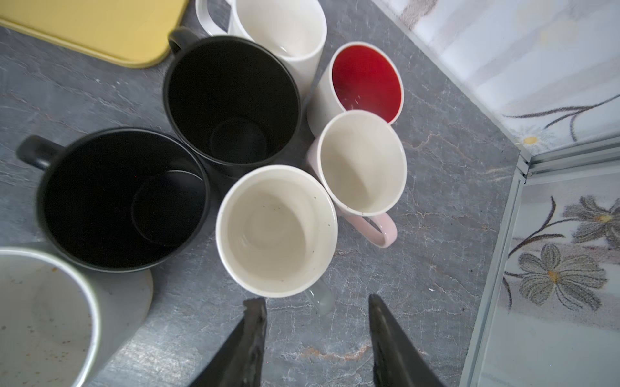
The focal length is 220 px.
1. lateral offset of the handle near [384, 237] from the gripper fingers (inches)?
right: 2.4 in
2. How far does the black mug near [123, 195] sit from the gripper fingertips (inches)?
7.4 in
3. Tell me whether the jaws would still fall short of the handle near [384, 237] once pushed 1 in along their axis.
yes
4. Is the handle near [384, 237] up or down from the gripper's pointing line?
down
